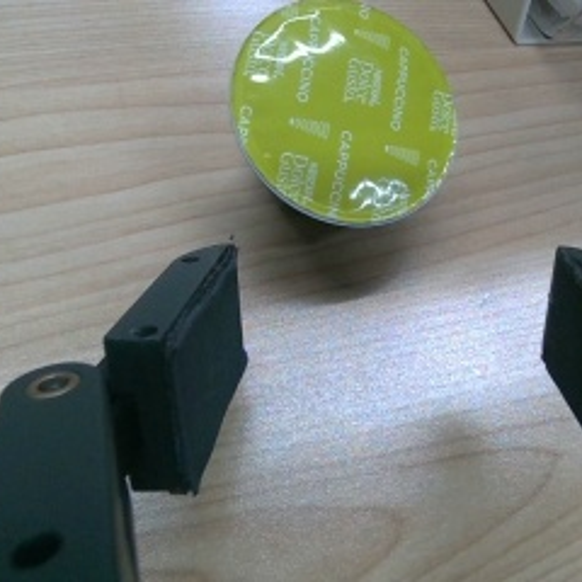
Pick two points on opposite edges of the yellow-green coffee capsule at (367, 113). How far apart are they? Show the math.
True span: about 5.2 cm
Edge pixels: (231, 113), (454, 113)
Span in the image = 454 - 231 = 223 px
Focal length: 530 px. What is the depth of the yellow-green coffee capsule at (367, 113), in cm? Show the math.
Distance from the camera = focal length * true span / span in the image = 530 * 5.2 / 223 = 12.4 cm
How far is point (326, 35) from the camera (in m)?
0.117
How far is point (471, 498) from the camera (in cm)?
11.3
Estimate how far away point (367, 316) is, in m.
0.132
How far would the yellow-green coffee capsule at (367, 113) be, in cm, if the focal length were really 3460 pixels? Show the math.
Distance from the camera = focal length * true span / span in the image = 3460 * 5.2 / 223 = 80.7 cm
